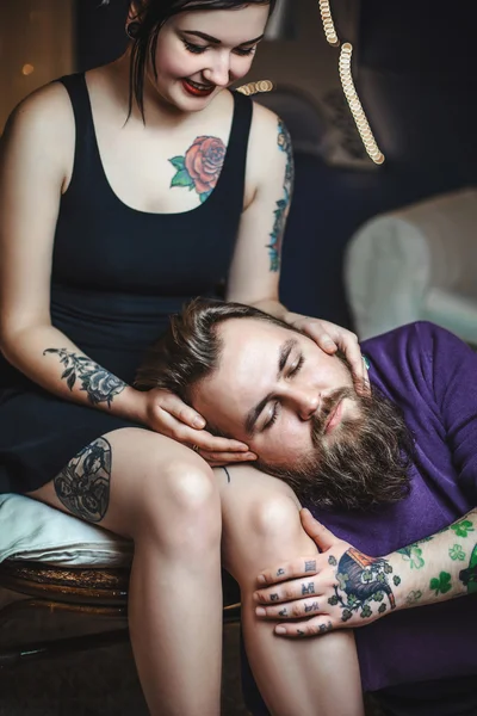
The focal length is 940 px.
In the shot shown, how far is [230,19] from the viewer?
4.10ft

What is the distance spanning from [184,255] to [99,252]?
0.45 feet

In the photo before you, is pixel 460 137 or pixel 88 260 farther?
pixel 460 137

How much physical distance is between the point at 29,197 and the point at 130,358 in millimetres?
297

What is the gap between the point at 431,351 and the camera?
1398 millimetres

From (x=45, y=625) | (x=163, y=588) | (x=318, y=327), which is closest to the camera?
(x=163, y=588)

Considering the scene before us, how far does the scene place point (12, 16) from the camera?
181cm

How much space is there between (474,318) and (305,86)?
2.69 feet

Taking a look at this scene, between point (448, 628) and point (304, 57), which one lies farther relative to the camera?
point (304, 57)

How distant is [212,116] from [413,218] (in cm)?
118

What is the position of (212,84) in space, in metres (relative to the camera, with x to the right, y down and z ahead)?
(-0.04, -0.38, 1.30)

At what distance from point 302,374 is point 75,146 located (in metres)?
0.48

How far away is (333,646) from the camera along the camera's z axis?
44.6 inches

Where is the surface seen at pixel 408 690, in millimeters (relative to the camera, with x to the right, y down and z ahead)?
(228, 446, 1268)

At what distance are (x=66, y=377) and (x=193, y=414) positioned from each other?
0.22 meters

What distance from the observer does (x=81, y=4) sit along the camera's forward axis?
1.80 m

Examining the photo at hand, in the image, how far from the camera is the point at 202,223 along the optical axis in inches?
58.8

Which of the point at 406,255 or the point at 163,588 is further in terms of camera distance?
the point at 406,255

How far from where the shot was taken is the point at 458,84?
2.77 metres

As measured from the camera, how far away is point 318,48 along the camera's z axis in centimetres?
255

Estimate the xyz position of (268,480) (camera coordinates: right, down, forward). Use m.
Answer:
(0.04, 0.16, 1.25)

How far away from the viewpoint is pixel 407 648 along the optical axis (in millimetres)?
1225

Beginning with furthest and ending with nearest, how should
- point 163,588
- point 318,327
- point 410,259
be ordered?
point 410,259 → point 318,327 → point 163,588
